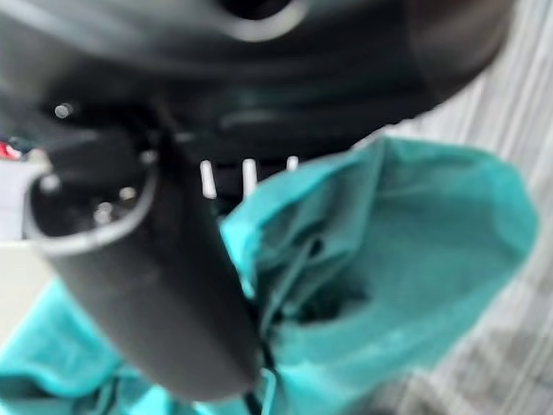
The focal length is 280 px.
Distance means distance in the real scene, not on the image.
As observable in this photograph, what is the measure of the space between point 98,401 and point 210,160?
0.360 feet

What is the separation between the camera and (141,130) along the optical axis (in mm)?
60

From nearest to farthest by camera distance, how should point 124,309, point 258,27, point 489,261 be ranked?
point 258,27 → point 124,309 → point 489,261

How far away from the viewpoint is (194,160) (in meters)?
0.070

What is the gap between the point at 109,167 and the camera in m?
0.060

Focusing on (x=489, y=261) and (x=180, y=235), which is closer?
(x=180, y=235)

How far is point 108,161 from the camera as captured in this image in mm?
60

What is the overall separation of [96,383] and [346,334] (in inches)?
3.78

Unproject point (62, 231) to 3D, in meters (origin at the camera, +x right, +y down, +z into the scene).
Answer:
(-0.045, 0.005, 0.059)

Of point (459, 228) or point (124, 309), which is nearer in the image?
point (124, 309)

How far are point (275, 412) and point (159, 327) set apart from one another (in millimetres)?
64

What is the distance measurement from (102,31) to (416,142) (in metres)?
0.098

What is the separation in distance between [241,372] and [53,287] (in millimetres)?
81

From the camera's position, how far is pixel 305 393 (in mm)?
104

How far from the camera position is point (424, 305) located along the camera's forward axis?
96mm

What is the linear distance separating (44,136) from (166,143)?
23 millimetres

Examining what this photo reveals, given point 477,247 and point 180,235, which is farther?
point 477,247

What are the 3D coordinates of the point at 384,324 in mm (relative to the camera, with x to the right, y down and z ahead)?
(36, 39, 95)

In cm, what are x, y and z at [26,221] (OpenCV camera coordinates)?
(-5.3, 0.3, 5.8)

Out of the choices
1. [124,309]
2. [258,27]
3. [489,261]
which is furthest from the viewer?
[489,261]

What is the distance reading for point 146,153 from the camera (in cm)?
6.1

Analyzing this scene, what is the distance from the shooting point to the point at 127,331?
0.235 feet

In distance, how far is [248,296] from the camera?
0.311 feet
